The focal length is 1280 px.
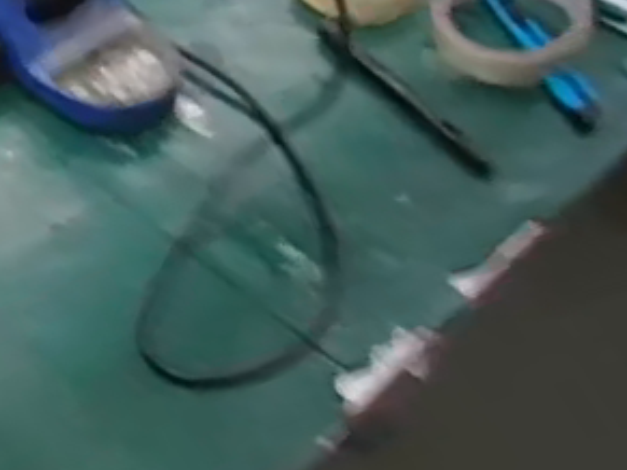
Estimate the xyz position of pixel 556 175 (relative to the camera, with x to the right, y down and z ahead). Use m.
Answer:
(0.130, -0.032, 0.703)

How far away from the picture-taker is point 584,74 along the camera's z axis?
2.433ft

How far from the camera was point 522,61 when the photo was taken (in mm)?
723

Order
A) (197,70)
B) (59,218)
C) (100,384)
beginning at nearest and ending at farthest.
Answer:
(100,384)
(59,218)
(197,70)

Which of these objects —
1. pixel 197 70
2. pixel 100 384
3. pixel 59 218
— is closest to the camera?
pixel 100 384

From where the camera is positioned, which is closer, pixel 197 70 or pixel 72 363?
pixel 72 363

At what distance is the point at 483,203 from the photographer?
680mm

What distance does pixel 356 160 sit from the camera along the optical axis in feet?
2.239

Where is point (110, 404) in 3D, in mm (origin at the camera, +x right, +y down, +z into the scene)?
(-91, 76, 569)

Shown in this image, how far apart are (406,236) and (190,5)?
0.197 meters

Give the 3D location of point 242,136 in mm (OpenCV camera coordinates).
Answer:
(-38, -53, 686)

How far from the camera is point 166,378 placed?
1.907 ft

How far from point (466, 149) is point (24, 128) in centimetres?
23.7

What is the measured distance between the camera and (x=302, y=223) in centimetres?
65.5

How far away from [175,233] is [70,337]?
80mm

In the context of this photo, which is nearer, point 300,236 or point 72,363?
point 72,363

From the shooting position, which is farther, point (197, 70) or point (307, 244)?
point (197, 70)

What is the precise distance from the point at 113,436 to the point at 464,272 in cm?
20.0

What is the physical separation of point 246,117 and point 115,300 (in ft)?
0.476

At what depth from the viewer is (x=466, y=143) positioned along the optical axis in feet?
2.301

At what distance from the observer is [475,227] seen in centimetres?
67.2

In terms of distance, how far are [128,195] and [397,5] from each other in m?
0.206

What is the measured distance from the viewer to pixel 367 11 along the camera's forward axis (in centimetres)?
74.4
